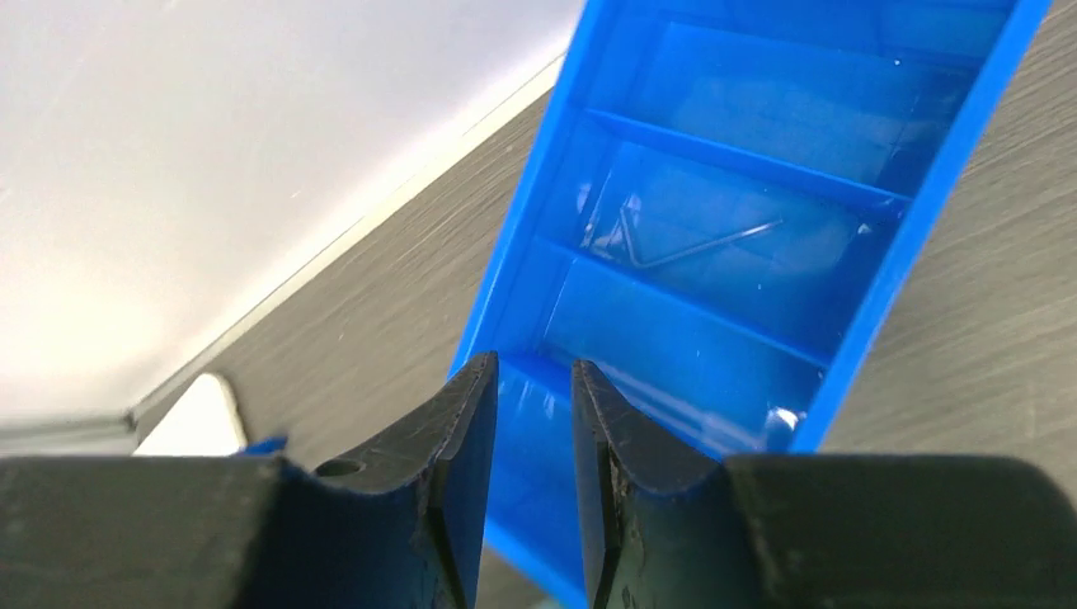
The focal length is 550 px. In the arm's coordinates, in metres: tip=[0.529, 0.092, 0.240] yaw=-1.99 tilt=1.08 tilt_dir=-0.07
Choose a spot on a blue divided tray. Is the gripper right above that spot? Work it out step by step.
Blue divided tray: pixel (765, 123)
Where the gripper would land: (728, 364)
Gap right in the picture ≈ 0.027 m
Gap up in the picture ≈ 0.142 m
Picture right, in the arm's axes = (cos(yaw), sin(yaw)) = (cos(-1.99), sin(-1.99)) = (-0.407, -0.913)
Picture up, in the arm's axes = (-sin(yaw), cos(yaw)) = (0.913, -0.407)
Move = gap right * picture right + gap up * picture up = 0.027 * (-0.407, -0.913) + 0.142 * (0.913, -0.407) = (0.119, -0.082) m
Goal = tip + move = (0.529, 0.092) + (0.119, -0.082) = (0.648, 0.010) m
Distance to move = sqrt(0.119^2 + (-0.082)^2) = 0.145 m
Lined up (within 0.02 m)? 0.145 >= 0.02, so no
